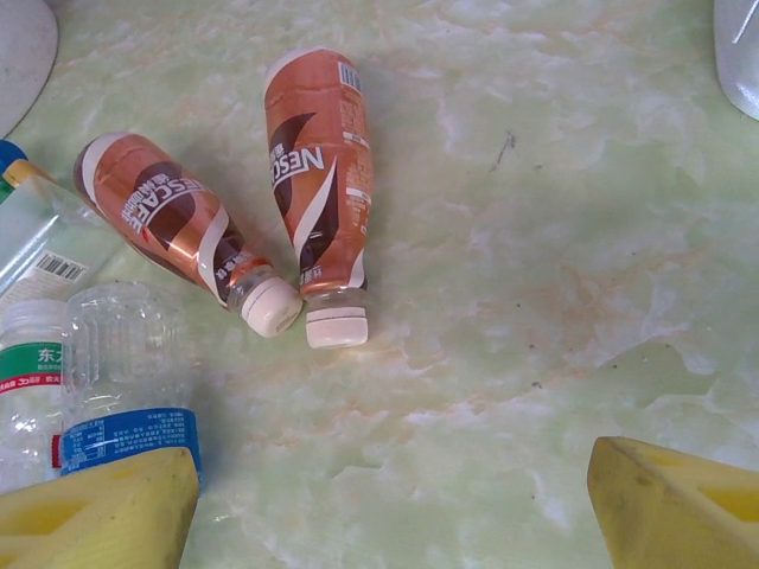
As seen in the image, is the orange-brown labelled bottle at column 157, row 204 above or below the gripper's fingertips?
above

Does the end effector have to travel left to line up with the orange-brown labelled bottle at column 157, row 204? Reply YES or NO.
YES

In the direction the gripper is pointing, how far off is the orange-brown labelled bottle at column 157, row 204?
185 mm

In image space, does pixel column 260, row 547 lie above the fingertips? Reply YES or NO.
NO

